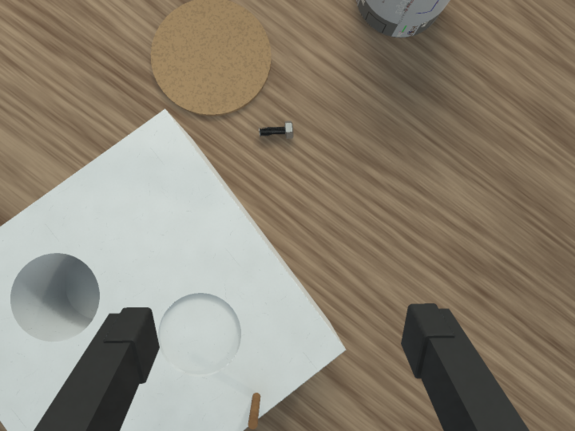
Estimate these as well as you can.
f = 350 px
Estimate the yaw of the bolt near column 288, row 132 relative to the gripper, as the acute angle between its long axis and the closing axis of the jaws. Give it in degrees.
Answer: 5 deg
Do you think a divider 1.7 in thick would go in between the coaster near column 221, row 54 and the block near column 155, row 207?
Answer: no
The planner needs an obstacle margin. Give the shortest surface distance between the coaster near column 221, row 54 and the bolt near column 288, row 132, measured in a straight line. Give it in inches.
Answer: 0.9 in
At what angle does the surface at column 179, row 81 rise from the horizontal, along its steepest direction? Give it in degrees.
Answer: 0 deg
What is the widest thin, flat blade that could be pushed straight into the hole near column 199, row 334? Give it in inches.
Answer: 2.0 in
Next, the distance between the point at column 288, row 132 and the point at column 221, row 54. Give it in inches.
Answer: 3.4 in
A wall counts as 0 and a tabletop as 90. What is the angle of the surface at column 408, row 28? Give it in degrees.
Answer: 0 deg
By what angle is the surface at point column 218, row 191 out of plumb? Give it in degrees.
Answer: 90 deg
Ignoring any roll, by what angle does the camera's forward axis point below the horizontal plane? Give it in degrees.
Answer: 87 deg
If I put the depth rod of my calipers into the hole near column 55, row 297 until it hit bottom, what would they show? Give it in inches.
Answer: 2.1 in
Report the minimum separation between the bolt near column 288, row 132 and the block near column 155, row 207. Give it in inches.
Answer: 1.7 in
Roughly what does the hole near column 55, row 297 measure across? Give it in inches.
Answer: 2.1 in
